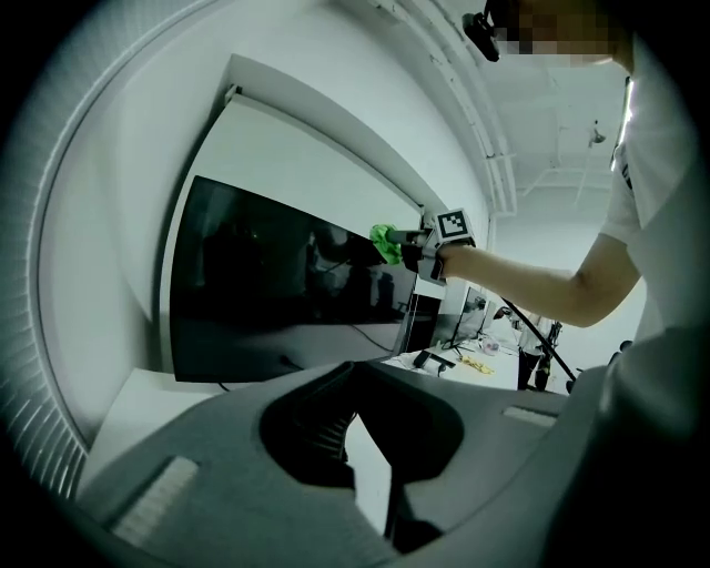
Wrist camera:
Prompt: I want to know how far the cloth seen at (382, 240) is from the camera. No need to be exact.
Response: about 41 centimeters

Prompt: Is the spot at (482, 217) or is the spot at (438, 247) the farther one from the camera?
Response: the spot at (482, 217)

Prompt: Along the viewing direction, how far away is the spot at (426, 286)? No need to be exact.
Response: about 139 centimeters

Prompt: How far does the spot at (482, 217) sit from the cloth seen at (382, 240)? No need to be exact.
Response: about 239 centimeters

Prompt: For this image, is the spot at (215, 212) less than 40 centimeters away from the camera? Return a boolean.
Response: true

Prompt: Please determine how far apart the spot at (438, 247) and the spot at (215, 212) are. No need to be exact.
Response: about 41 centimeters

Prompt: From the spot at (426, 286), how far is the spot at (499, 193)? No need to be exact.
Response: about 200 centimeters

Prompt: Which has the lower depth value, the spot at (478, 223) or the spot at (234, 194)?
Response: the spot at (234, 194)

